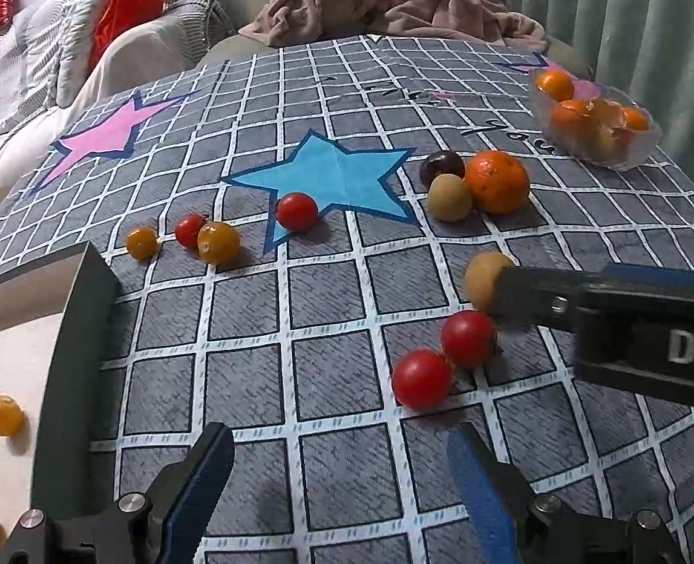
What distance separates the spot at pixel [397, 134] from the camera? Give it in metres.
0.273
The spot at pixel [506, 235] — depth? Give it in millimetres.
195
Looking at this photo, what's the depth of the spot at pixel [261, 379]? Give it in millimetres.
149
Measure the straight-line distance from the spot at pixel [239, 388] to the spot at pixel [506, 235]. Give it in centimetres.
15.9
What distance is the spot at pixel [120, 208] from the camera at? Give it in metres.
0.245
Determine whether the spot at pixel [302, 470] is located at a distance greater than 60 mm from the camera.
Yes
